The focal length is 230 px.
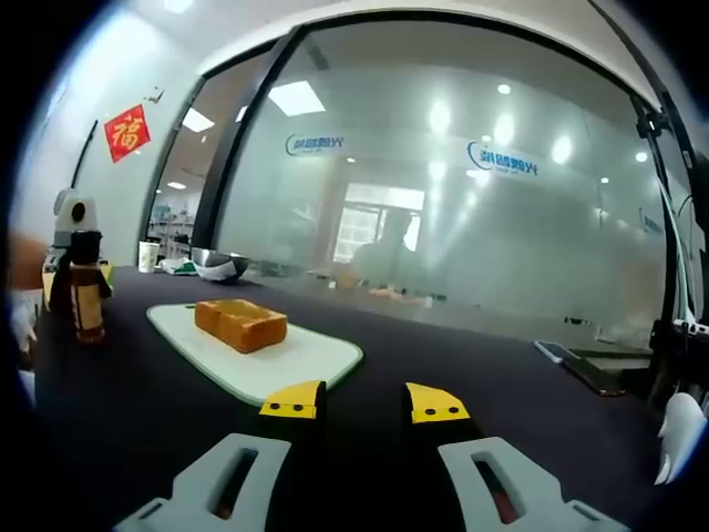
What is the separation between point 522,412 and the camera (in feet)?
0.557

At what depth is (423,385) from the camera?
23.7 cm

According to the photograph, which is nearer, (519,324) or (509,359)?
(509,359)

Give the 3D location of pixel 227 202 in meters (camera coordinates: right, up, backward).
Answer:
(-0.608, 0.311, -0.861)

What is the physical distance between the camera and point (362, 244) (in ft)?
2.311

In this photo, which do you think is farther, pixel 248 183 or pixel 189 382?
pixel 248 183

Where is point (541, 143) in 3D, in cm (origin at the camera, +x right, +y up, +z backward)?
(60.6, 45.1, -55.1)

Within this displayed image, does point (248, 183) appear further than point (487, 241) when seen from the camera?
Yes

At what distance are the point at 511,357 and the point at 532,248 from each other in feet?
1.239

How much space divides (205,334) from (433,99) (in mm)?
925

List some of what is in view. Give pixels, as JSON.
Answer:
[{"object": "frosted glass wall", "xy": [443, 200]}]

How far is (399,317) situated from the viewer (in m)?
0.666

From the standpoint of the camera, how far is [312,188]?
749mm

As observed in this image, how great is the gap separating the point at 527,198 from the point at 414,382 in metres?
0.657

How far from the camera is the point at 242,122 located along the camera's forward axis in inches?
31.89

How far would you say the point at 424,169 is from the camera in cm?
65.6

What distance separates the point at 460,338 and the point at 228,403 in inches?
19.12

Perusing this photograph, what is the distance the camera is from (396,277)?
0.678m
